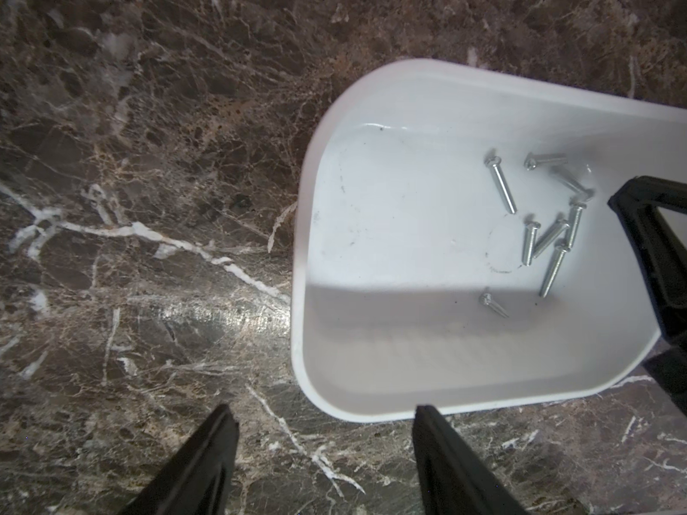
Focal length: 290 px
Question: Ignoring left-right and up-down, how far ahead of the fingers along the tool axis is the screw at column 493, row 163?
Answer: 131 mm

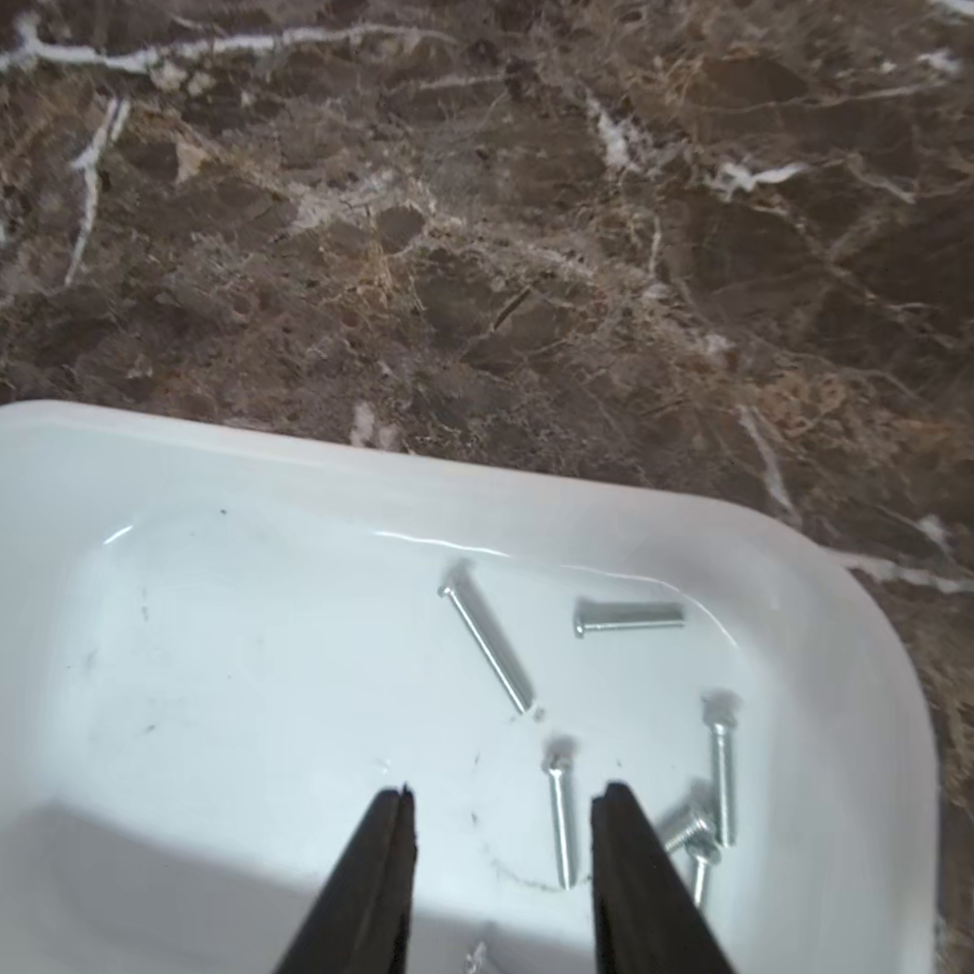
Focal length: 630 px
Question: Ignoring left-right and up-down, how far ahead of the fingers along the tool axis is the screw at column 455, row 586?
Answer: 100 mm

